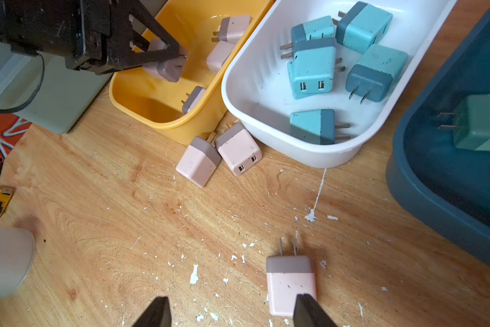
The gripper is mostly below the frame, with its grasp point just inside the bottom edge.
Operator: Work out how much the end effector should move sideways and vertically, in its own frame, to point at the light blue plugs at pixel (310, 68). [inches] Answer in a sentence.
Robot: The in-plane displacement from the gripper axis to the light blue plugs at pixel (310, 68) amounts to 3.1 inches right and 3.4 inches up.
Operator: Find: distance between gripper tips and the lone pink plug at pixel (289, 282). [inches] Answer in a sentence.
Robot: The distance separating the lone pink plug at pixel (289, 282) from the fingertips is 4.4 inches.
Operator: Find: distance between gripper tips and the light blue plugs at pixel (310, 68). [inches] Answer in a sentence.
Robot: The distance separating the light blue plugs at pixel (310, 68) from the fingertips is 8.7 inches.
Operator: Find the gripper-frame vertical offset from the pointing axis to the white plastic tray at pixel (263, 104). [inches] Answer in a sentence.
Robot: The gripper's vertical error to the white plastic tray at pixel (263, 104), expressed in its own frame, is 1.8 inches up.
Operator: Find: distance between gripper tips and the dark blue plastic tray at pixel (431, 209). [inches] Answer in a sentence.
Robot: The distance separating the dark blue plastic tray at pixel (431, 209) from the fingertips is 6.2 inches.
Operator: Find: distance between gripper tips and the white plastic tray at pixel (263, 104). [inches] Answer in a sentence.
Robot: The distance separating the white plastic tray at pixel (263, 104) from the fingertips is 9.8 inches.
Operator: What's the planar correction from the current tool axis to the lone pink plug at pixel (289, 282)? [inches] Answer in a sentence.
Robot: The in-plane displacement from the gripper axis to the lone pink plug at pixel (289, 282) amounts to 1.9 inches right and 2.7 inches down.
